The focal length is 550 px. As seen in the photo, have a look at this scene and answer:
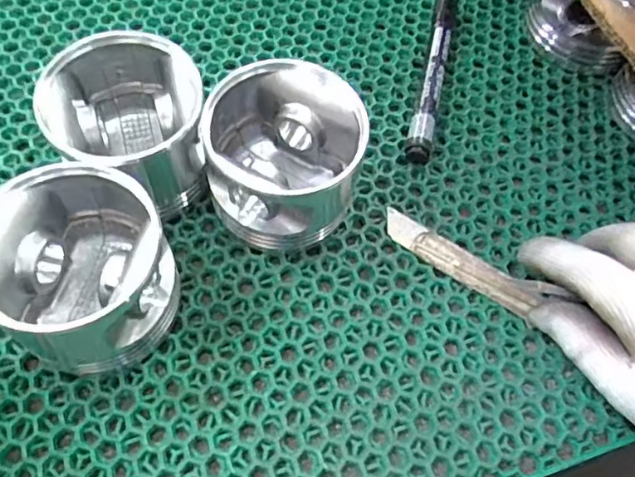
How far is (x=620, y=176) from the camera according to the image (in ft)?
1.150

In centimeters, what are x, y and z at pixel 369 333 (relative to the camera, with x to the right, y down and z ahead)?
(2.8, 5.1, 29.3)

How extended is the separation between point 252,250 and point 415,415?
122mm

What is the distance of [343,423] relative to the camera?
0.270m

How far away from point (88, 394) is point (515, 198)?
26.3 centimetres

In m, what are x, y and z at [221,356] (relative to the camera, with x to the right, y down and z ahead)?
(-0.049, 0.060, 0.279)

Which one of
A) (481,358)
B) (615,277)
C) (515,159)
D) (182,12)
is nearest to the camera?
(615,277)

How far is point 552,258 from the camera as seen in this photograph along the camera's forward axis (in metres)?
0.280

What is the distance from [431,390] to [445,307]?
0.047m

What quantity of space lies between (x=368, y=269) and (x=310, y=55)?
161 mm

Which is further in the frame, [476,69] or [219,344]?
[476,69]

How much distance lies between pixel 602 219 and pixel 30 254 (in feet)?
1.035

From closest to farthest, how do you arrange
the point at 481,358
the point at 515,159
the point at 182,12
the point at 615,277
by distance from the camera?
the point at 615,277
the point at 481,358
the point at 515,159
the point at 182,12

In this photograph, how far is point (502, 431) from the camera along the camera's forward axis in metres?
0.273

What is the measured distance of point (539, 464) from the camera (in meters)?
0.270

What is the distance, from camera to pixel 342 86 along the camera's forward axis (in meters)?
0.275

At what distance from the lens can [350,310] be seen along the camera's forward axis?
0.974 feet

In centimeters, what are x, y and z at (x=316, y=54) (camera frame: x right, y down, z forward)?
(-0.1, -12.6, 37.6)

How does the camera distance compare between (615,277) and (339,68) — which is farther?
(339,68)

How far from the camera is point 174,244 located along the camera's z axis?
0.304 meters

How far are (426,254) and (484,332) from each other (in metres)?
0.053

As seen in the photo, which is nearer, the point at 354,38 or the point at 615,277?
the point at 615,277

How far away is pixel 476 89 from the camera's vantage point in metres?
0.372
